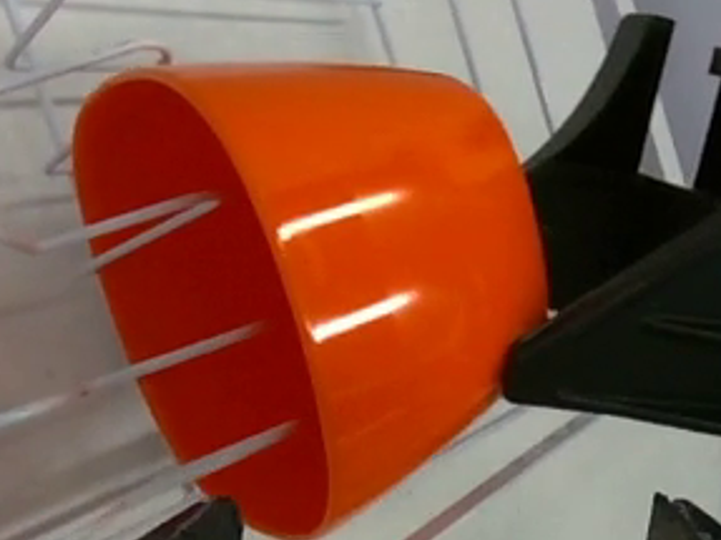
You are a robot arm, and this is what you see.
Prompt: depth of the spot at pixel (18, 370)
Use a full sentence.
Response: The camera sees the spot at pixel (18, 370) at a depth of 11.5 inches.

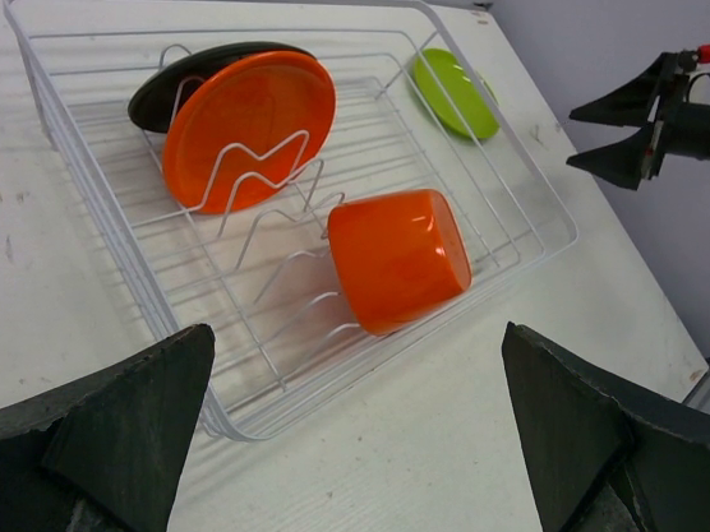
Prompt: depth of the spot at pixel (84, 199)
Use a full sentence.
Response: The camera sees the spot at pixel (84, 199) at a depth of 15.0 inches.

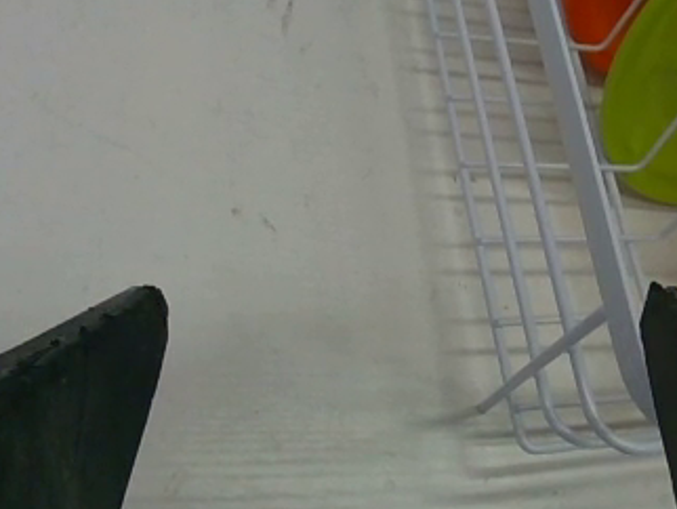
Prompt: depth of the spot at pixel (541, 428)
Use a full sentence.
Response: The camera sees the spot at pixel (541, 428) at a depth of 11.1 inches.

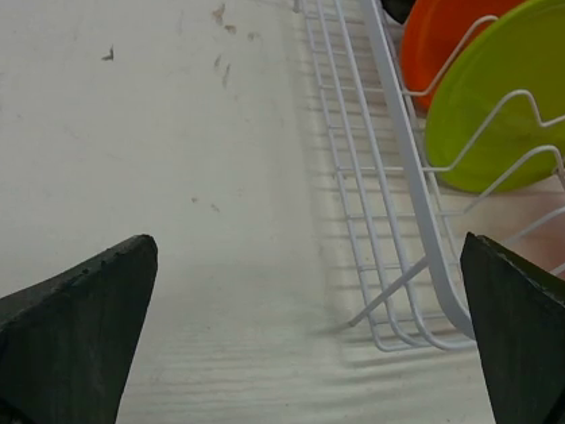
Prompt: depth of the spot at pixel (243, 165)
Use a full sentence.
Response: The camera sees the spot at pixel (243, 165) at a depth of 12.2 inches.

